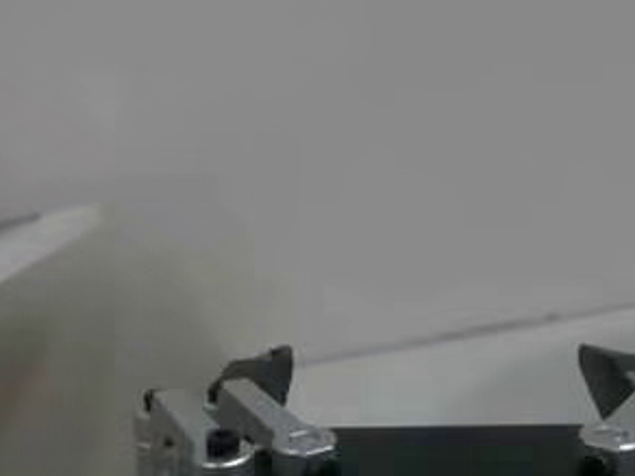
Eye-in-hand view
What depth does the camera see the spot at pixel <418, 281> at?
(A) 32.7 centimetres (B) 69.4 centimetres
B
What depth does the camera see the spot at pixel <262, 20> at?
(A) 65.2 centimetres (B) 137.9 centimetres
A
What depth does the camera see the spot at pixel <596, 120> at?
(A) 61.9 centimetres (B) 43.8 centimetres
A
